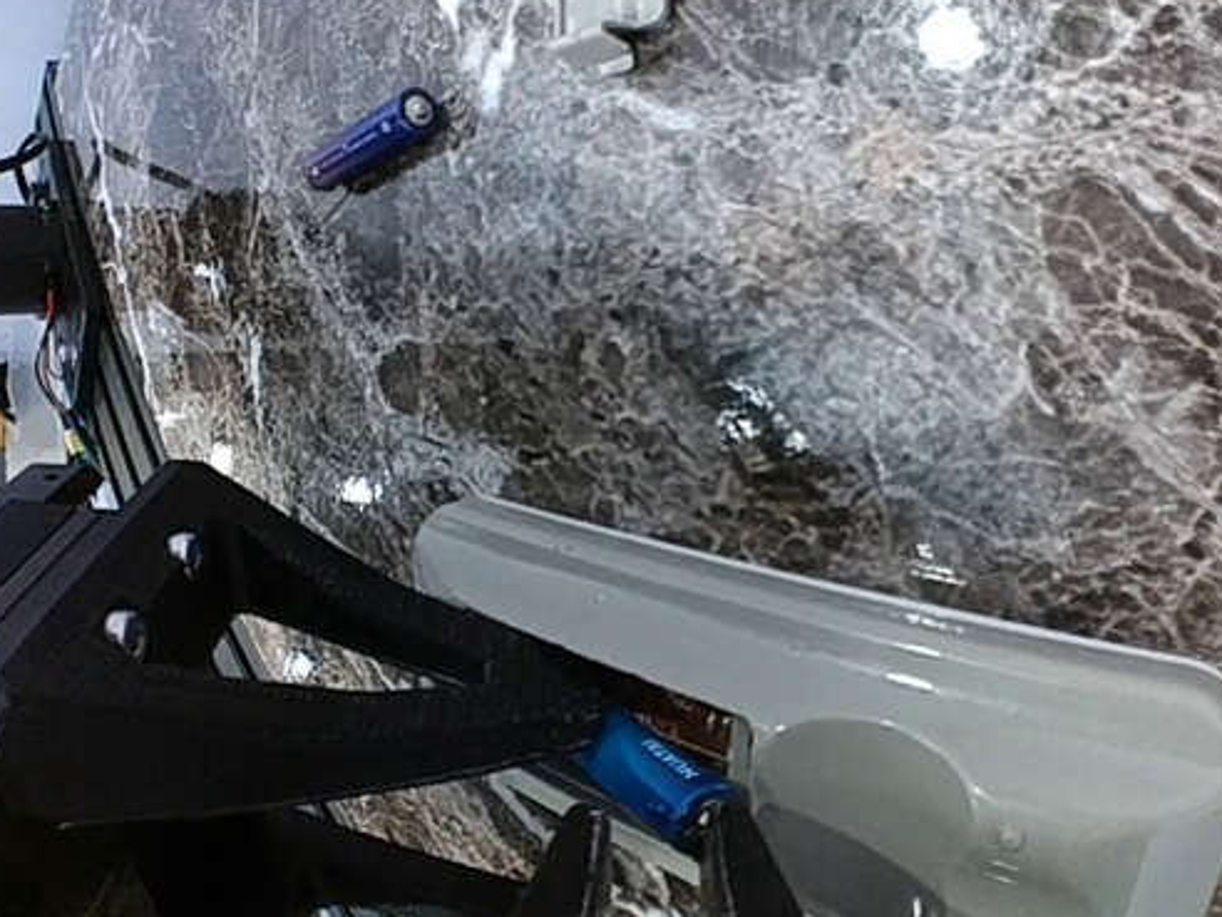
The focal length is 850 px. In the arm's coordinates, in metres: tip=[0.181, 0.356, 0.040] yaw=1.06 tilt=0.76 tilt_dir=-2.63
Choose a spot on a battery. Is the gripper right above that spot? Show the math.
Battery: at (408, 120)
Where the gripper would land: (723, 796)
Offset right in the image ≈ -0.082 m
Offset up in the image ≈ 0.103 m
Image right, in the arm's axes = (cos(yaw), sin(yaw)) = (cos(1.06), sin(1.06)) = (0.489, 0.872)
Image up, in the arm's axes = (-sin(yaw), cos(yaw)) = (-0.872, 0.489)
Move = offset right × image right + offset up × image up = -0.082 × (0.489, 0.872) + 0.103 × (-0.872, 0.489) = (-0.130, -0.021) m
Goal = tip + move = (0.181, 0.356) + (-0.130, -0.021) = (0.051, 0.335) m
Distance to move = √((-0.130)² + (-0.021)²) = 0.132 m
Lined up (within 0.02 m)? 0.132 ≥ 0.02, so no
